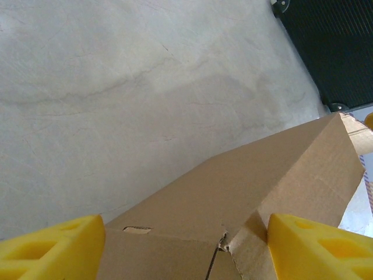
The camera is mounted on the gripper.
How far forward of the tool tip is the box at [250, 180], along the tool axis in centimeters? 3.9
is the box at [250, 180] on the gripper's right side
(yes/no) yes
